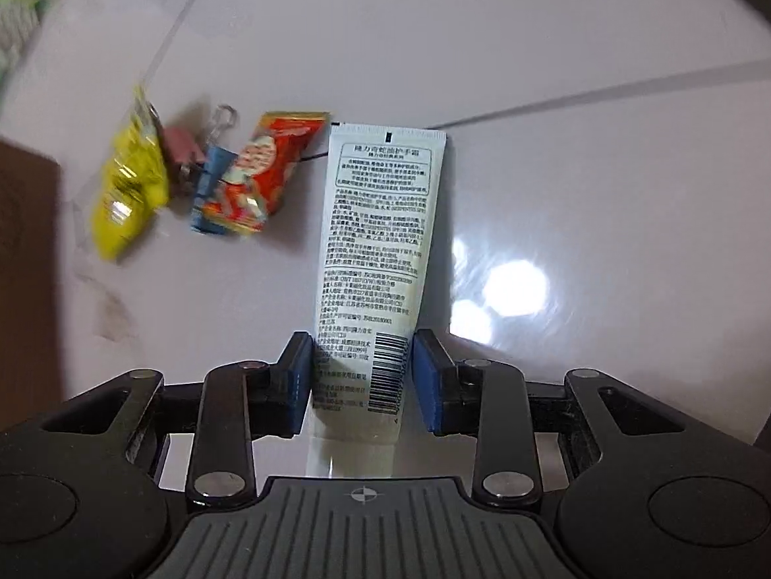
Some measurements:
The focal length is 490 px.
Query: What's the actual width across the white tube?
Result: About 32 millimetres
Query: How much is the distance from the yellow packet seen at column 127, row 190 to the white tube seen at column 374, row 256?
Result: About 199 millimetres
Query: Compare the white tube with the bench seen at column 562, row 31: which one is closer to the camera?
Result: The white tube
